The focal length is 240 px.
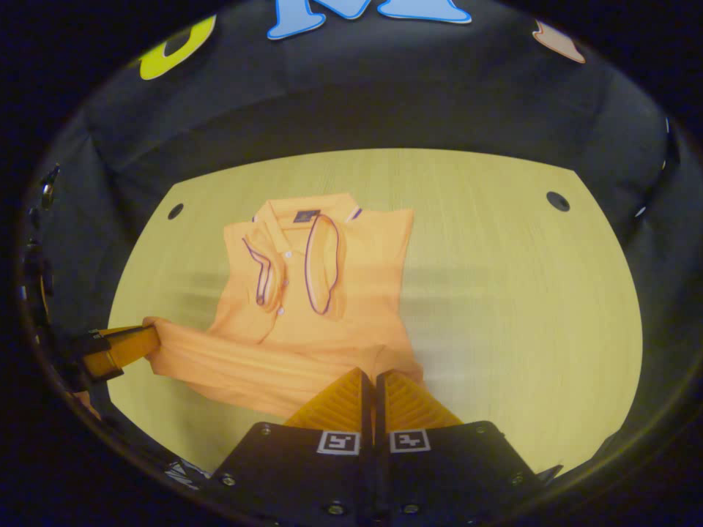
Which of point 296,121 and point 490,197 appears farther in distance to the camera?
point 296,121

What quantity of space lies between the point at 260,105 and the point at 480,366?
2.048 feet

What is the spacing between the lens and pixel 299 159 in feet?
1.60

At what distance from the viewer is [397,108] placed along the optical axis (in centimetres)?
35.6

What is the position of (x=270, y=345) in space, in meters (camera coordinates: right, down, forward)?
(-0.102, 0.114, 0.261)

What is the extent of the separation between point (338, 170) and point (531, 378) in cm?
50.3

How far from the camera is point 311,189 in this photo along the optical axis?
0.42 m

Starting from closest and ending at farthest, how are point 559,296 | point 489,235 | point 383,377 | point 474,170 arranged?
1. point 383,377
2. point 559,296
3. point 489,235
4. point 474,170

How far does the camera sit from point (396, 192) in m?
0.38

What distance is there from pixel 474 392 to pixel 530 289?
16.9cm

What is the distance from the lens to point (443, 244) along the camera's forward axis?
30.8cm

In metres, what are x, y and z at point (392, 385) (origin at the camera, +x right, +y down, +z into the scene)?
(0.022, 0.077, 0.114)

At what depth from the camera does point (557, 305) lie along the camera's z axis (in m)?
0.22

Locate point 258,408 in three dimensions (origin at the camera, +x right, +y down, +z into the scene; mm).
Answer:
(-109, 181, 201)

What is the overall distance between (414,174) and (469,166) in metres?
0.12

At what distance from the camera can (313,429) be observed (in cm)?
7.3

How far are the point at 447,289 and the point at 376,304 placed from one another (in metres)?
0.09

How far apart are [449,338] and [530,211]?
295mm

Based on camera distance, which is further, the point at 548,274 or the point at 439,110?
the point at 439,110

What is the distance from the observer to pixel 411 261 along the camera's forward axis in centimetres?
30.1

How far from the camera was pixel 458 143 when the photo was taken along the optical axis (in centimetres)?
40.6

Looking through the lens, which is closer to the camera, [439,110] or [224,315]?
[224,315]

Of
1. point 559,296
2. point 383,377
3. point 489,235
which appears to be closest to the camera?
point 383,377
